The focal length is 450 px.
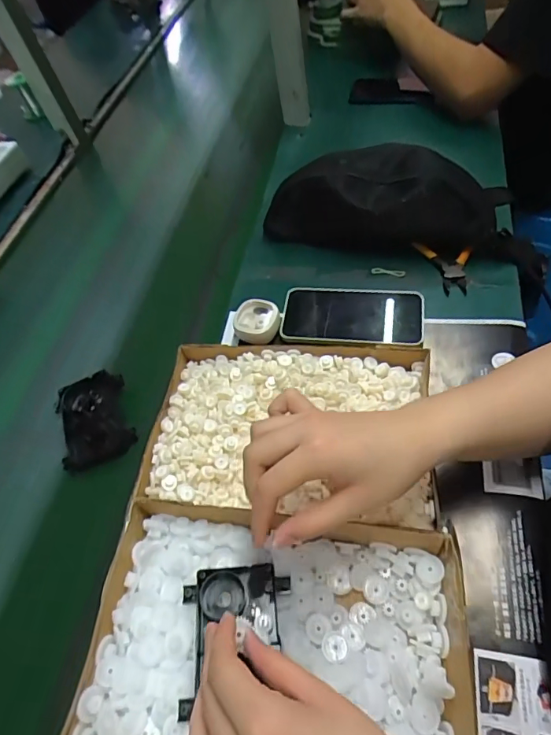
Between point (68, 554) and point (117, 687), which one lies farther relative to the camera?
point (68, 554)

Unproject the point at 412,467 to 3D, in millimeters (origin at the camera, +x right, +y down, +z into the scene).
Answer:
(91, 67, 300)

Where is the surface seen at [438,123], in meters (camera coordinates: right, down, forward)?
(0.250, -0.376, 0.696)

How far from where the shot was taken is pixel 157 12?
3.255 feet

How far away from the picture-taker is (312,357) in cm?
45.7

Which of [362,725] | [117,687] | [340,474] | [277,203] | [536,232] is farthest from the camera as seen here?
[536,232]

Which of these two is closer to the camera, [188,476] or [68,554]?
[188,476]

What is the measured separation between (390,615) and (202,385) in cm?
25.9

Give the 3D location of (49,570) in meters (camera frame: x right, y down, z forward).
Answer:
(-0.372, 0.333, 0.744)

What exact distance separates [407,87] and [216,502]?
767 millimetres

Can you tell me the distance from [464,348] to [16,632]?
30.04 inches

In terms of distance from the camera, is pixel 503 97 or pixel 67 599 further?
pixel 67 599

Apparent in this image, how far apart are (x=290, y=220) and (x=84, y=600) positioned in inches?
27.19

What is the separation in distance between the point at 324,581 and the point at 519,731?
0.520 feet

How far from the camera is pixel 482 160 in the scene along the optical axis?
0.65 metres

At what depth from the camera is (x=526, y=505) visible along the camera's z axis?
390 millimetres

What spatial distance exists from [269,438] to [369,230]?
337 mm

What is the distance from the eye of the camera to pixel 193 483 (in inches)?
16.03

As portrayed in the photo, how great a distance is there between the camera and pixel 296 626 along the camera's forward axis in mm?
352

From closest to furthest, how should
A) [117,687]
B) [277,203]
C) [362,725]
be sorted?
[362,725]
[117,687]
[277,203]

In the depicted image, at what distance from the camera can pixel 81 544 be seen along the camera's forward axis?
0.78 metres

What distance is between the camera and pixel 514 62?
0.61m

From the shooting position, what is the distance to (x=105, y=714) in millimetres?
322
